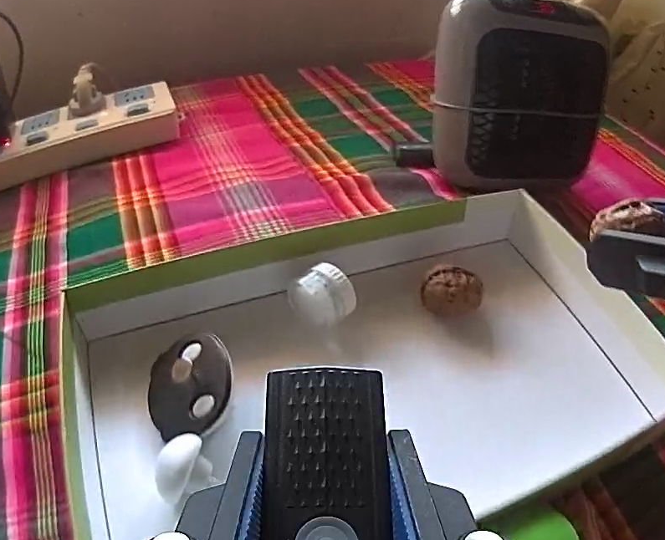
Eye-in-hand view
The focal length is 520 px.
the flat black remote at (325, 500) vs pixel (504, 85) nearer camera ... flat black remote at (325, 500)
estimated depth of the walnut at (629, 221) (inches) ... 6
pixel (614, 519) observed depth (inches) ... 6
pixel (426, 283) observed depth (inches) ... 9
the dark oval key fob at (190, 387) distance from viewpoint (inches) ... 7
more distant of pixel (209, 371) / pixel (547, 170) ... pixel (547, 170)
